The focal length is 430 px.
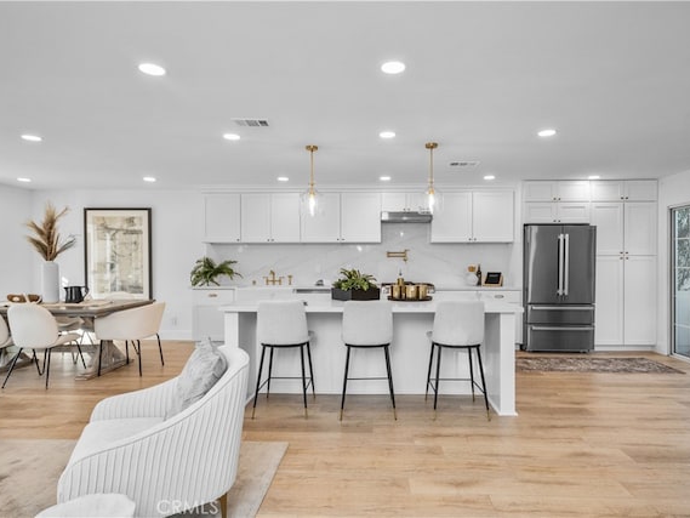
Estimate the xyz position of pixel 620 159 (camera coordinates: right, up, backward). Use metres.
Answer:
(3.11, 1.12, -4.78)

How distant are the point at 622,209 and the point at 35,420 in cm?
721

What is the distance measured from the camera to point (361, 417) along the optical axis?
352cm

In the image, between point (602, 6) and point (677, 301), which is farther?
point (677, 301)

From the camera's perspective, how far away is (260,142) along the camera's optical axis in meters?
4.16

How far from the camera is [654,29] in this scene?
207 cm

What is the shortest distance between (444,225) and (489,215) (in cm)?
68

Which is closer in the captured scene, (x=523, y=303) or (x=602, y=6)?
(x=602, y=6)

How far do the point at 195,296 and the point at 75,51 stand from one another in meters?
4.50

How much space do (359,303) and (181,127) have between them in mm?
2137

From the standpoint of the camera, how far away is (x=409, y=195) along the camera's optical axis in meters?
6.48

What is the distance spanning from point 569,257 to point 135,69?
5575 millimetres

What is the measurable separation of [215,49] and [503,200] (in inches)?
200

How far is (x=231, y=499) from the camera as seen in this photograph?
7.75ft

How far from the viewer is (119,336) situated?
15.9 feet

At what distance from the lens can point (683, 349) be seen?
5632mm

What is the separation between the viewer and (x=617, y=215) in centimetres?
604

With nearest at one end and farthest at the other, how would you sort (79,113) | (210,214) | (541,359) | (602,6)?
1. (602,6)
2. (79,113)
3. (541,359)
4. (210,214)

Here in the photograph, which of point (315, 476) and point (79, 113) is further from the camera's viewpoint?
point (79, 113)

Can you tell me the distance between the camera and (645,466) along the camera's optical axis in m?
2.69

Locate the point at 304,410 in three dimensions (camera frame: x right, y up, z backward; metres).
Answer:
(-0.34, -1.30, -3.69)

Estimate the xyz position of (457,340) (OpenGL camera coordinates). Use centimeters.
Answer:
(91, -65, -343)

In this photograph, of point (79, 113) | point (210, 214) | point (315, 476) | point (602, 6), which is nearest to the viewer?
point (602, 6)
